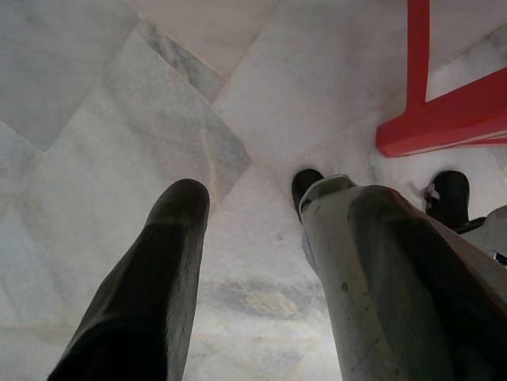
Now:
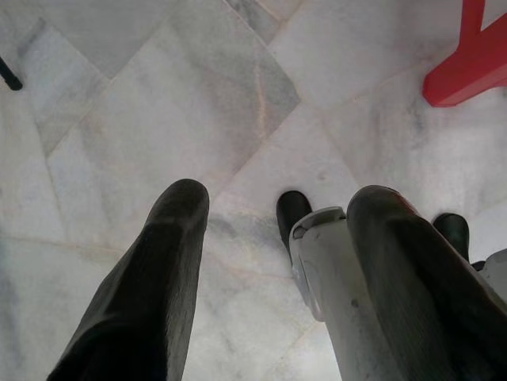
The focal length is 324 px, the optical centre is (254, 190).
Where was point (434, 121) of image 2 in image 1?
[389, 172]
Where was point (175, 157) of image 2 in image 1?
[126, 229]
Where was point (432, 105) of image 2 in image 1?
[386, 156]
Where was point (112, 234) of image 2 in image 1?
[70, 313]
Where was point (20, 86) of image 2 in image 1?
out of view
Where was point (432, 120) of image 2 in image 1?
[387, 171]
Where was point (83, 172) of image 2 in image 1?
[28, 252]
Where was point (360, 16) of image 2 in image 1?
[306, 67]
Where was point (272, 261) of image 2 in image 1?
[238, 324]
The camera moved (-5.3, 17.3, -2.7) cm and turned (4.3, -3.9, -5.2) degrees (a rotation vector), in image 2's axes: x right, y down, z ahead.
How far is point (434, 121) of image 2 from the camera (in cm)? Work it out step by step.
Same point in image 1: (389, 172)
Lens distortion: small
Without the rotation = (389, 172) rotated by (-4.3, 3.9, 5.2) degrees = (416, 210)
Disparity in y = 210 - 121 = 89 px
Pixels from centre = 210 - 190 = 20 px
Depth = (focal length × move down - pixels from centre × move ahead) / disparity = (324 × 17.3 - 20 × (-2.7)) / 89 = (5605.2 - (-54)) / 89 = 5659.2 / 89 = 63.6 cm
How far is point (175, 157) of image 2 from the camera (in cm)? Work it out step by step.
Same point in image 1: (126, 229)
Lens distortion: small
Without the rotation = (126, 229) rotated by (-4.3, 3.9, 5.2) degrees = (146, 242)
Disparity in y = 242 - 157 = 85 px
Pixels from centre = 242 - 190 = 52 px
Depth = (focal length × move down - pixels from centre × move ahead) / disparity = (324 × 17.3 - 52 × (-2.7)) / 85 = (5605.2 - (-140.4)) / 85 = 5745.6 / 85 = 67.6 cm
